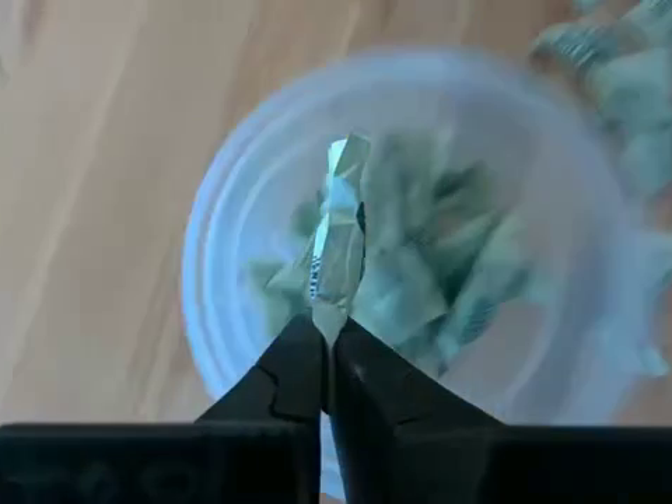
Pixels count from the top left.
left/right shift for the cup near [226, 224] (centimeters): 3.5 left
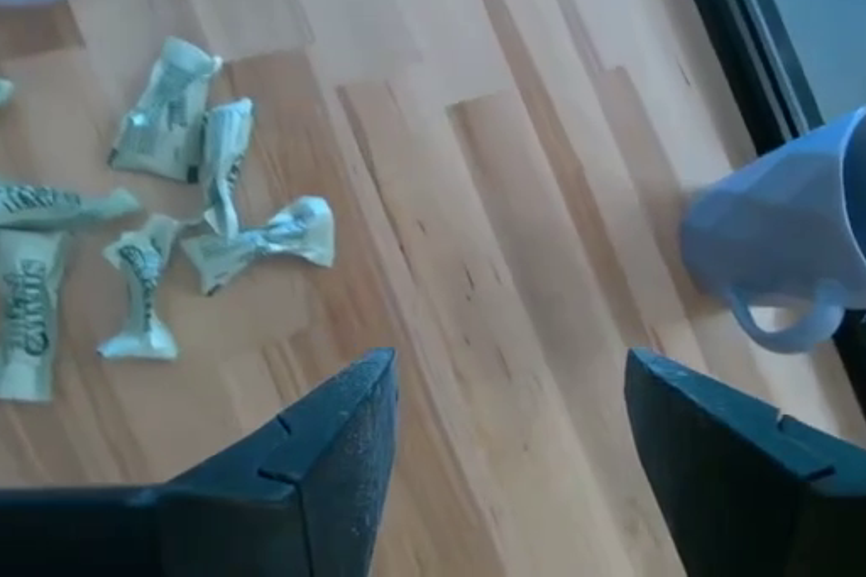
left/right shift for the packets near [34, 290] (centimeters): 16.3 left
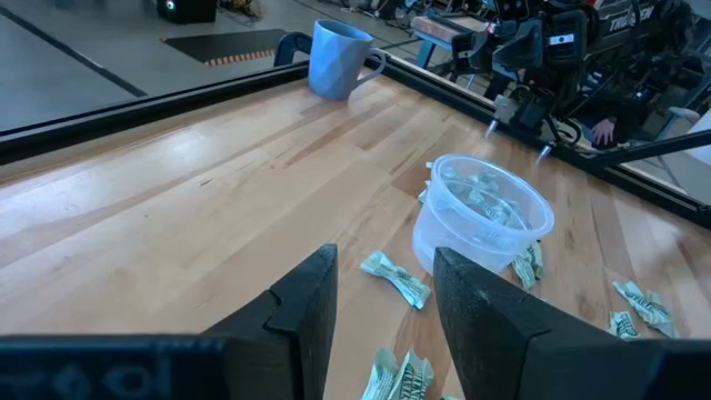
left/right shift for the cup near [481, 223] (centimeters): 8.7 right
